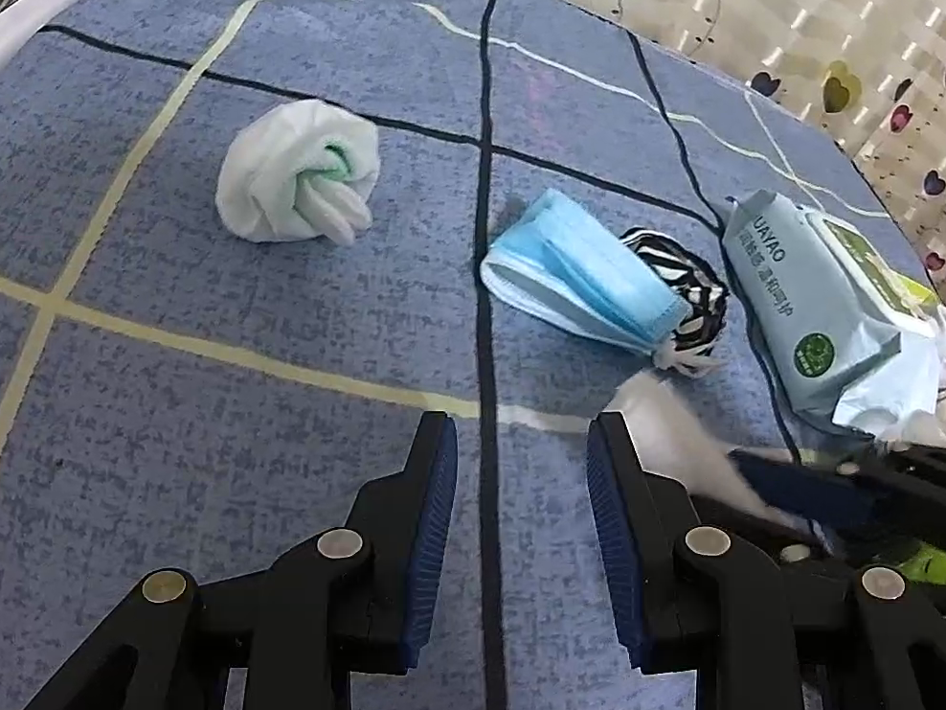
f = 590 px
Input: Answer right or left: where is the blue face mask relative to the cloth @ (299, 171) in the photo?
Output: right
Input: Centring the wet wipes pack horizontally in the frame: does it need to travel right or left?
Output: left
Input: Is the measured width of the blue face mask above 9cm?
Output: no
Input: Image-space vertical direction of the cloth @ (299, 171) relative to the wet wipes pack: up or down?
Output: up
